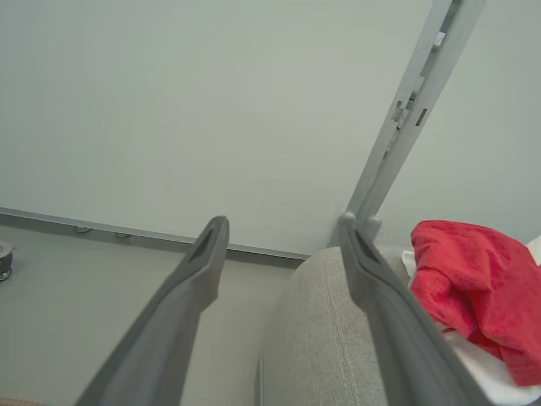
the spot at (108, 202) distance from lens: 64.6 cm
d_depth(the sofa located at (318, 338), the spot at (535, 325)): 7.5 cm
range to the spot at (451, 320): 22.1 cm
